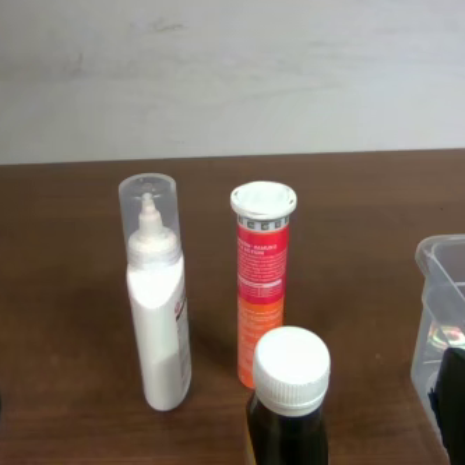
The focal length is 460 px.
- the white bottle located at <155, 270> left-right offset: Left 34 mm
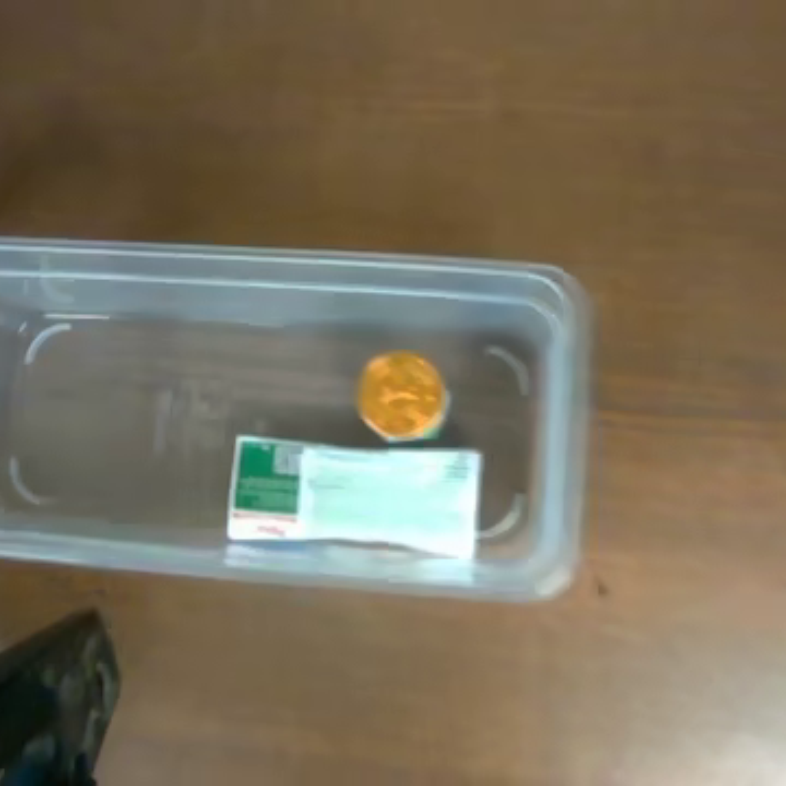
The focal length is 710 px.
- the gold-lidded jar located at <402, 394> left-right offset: Left 24 mm
